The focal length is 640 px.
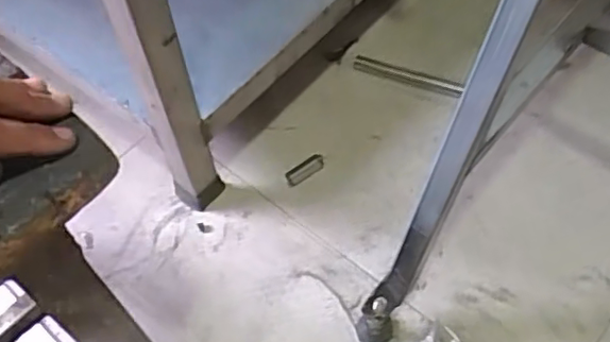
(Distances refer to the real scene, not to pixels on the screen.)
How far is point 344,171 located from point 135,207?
269 mm

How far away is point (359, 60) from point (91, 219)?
41.5cm

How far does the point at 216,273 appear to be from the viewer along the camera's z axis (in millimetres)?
764

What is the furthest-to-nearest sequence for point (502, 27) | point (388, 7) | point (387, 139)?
point (388, 7) → point (387, 139) → point (502, 27)

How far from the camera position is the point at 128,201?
2.695 feet

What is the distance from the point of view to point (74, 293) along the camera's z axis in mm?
431

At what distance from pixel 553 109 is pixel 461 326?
0.323m

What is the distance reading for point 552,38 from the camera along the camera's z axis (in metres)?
0.592

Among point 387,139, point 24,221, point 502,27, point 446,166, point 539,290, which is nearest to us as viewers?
point 24,221

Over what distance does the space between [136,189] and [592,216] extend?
22.34 inches

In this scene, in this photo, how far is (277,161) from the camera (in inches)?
32.59

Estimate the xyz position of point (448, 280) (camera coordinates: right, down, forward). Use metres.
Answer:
(0.164, 0.125, 0.734)

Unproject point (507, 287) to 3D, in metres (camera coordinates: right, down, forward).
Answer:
(0.228, 0.131, 0.726)

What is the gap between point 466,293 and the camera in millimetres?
724

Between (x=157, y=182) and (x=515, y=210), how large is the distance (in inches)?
17.72

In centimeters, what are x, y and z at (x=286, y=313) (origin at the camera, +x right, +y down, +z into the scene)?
(-2.1, 16.1, 72.6)

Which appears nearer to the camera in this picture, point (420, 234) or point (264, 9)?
point (420, 234)

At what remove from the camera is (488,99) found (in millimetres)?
488

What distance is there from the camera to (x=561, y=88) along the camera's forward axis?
0.858 meters

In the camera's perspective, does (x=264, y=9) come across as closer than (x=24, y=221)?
No

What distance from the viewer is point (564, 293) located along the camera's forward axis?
71.9cm

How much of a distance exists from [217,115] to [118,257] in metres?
0.217

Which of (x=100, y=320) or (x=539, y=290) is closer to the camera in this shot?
(x=100, y=320)
